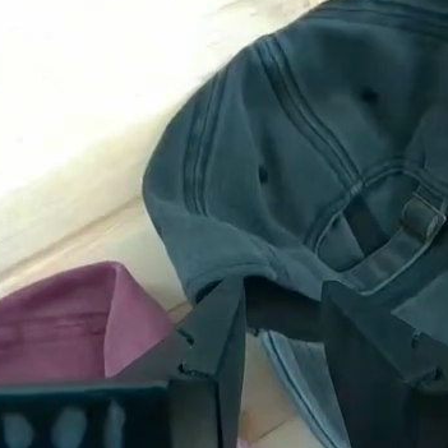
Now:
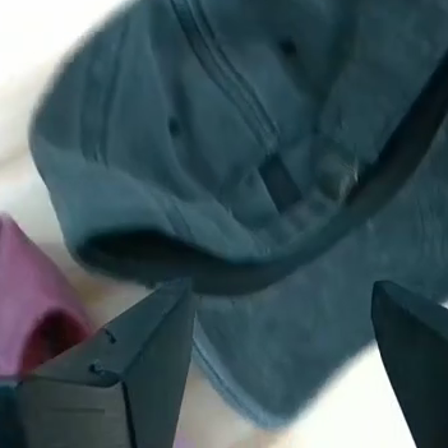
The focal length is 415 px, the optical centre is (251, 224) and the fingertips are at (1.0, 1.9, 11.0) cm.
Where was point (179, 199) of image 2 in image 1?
[271, 245]
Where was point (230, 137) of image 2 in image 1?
[315, 182]
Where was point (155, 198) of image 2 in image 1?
[256, 246]
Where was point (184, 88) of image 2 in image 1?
[272, 139]
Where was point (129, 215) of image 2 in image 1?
[236, 262]
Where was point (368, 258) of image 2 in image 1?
out of view
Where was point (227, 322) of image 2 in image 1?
[321, 364]
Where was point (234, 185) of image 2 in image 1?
[320, 229]
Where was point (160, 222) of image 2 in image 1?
[265, 269]
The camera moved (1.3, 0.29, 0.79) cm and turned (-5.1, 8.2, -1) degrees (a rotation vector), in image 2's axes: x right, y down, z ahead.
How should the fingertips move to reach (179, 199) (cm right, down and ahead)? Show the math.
Match in image 1: (271, 245)
Lens distortion: small
Without the rotation = (271, 245) rotated by (5.1, -8.2, 1) degrees = (211, 208)
Parallax in x = 211 - 179 = 32 px
Pixels from centre = 211 - 251 = -40 px
Depth = (focal length * move right - pixels from centre * move ahead) / parallax = (415 * 1.3 - (-40) * 0.79) / 32 = (539.5 - (-31.6)) / 32 = 571.1 / 32 = 17.8 cm
Right of the camera = (x - centre x) * depth / focal length = (179 - 251) * 17.8 / 415 = -3.1 cm
Down from the camera = (y - centre y) * depth / focal length = (199 - 224) * 17.8 / 415 = -1.1 cm
From the fingertips = (right, down, depth) - fingertips = (-3.1, -1.1, 17.8) - (1.0, 1.9, 11.0) = (-4.1, -3.0, 6.8) cm
Between the fingers? no
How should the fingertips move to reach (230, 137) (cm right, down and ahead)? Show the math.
Match in image 1: (315, 182)
Lens distortion: small
Without the rotation = (315, 182) rotated by (5.1, -8.2, 1) degrees = (257, 146)
Parallax in x = 257 - 230 = 27 px
Pixels from centre = 257 - 251 = 6 px
Depth = (focal length * move right - pixels from centre * move ahead) / parallax = (415 * 1.3 - 6 * 0.79) / 27 = (539.5 - 4.74) / 27 = 534.76 / 27 = 19.8 cm
Right of the camera = (x - centre x) * depth / focal length = (230 - 251) * 19.8 / 415 = -1.0 cm
Down from the camera = (y - centre y) * depth / focal length = (137 - 224) * 19.8 / 415 = -4.2 cm
From the fingertips = (right, down, depth) - fingertips = (-1.0, -4.2, 19.8) - (1.0, 1.9, 11.0) = (-2.0, -6.1, 8.8) cm
Between the fingers? no
